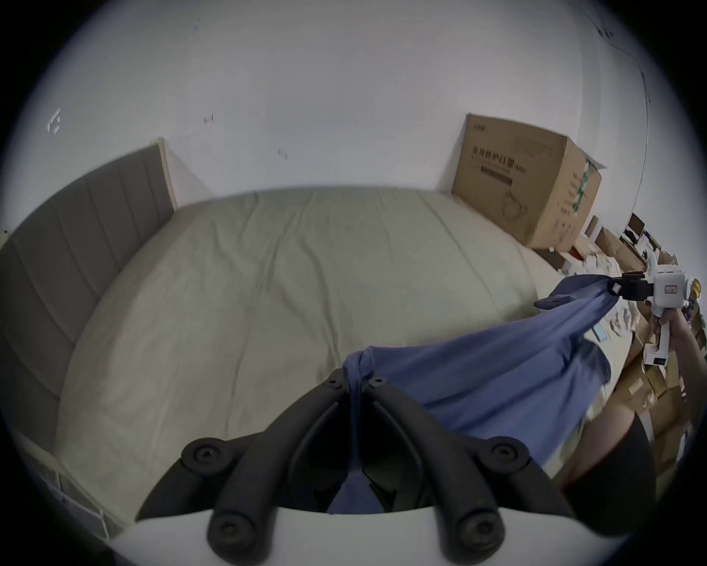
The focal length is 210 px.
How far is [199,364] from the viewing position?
0.798 ft

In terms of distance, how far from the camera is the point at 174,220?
632 millimetres

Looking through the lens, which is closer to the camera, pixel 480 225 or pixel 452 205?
pixel 480 225

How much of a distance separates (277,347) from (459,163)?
1.227 m

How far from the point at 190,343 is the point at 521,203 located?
1094mm

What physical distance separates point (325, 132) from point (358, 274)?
734mm

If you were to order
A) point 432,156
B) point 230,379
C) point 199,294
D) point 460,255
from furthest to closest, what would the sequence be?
point 432,156, point 460,255, point 199,294, point 230,379

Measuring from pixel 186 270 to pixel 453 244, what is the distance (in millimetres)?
716

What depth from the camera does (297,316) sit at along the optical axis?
0.330 metres

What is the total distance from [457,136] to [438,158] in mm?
180

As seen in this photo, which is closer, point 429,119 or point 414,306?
point 414,306

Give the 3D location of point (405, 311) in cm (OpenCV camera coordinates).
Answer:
(8.9, 4.8, 35.3)

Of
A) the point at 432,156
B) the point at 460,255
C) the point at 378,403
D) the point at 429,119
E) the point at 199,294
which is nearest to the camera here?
the point at 378,403

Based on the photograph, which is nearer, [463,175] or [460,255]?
[460,255]

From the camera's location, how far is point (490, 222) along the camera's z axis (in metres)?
0.774

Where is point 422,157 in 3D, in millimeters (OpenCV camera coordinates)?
(348, -647, 907)

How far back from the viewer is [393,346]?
0.301 meters

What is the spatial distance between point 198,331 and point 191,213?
0.675 meters

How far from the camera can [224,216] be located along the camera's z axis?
0.628 metres

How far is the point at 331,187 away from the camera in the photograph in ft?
2.900

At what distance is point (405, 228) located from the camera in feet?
1.968

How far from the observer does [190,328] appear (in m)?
0.288

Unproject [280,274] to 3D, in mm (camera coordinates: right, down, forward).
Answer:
(-147, -18, 404)
